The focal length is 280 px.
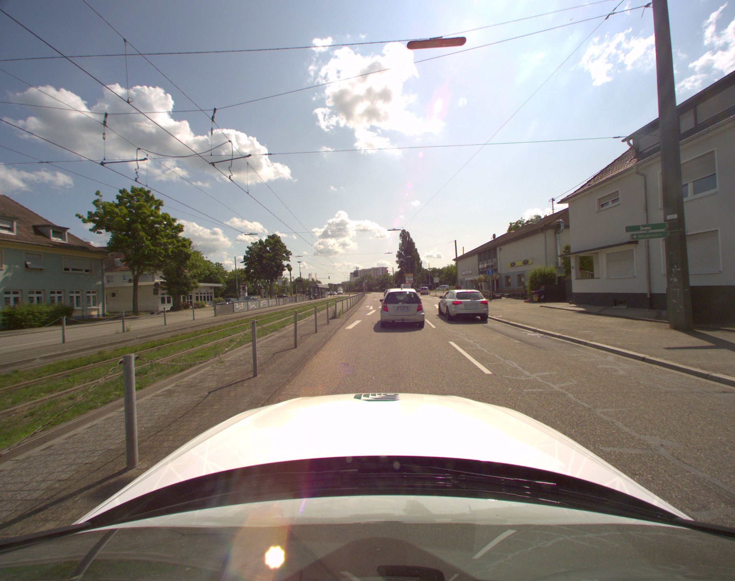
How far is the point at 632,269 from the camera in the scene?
1354cm

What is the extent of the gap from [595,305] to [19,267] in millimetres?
39536

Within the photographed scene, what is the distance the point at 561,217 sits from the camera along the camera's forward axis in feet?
90.9

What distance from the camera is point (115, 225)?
25.0 m

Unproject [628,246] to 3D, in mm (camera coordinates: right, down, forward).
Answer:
(12727, -2049, 13665)

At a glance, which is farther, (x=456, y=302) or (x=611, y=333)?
(x=456, y=302)

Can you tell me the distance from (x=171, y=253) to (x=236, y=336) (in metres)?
23.0

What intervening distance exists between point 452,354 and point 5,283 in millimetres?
31741

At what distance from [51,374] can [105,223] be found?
2525cm

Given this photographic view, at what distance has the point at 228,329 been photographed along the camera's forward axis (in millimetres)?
13231

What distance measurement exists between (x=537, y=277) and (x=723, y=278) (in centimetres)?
1157

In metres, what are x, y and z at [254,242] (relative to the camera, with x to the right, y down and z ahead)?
(-24.05, -9.30, 55.80)

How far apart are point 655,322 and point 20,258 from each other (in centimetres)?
3815

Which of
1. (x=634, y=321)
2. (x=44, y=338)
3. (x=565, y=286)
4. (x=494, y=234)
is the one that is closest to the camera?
(x=634, y=321)

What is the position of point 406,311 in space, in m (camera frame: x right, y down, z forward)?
(1.28, 0.83, 10.39)

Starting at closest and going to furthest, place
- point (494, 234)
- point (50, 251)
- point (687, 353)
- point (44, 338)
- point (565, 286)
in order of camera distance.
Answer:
point (687, 353) → point (44, 338) → point (565, 286) → point (50, 251) → point (494, 234)

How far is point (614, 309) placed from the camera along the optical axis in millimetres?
12457

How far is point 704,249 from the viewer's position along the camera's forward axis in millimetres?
10545

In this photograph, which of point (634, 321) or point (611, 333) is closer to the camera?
point (611, 333)

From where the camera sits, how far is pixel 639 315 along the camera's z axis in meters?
10.4

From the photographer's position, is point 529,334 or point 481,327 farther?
point 481,327

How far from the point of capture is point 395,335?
912 cm

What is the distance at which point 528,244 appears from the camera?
30093mm
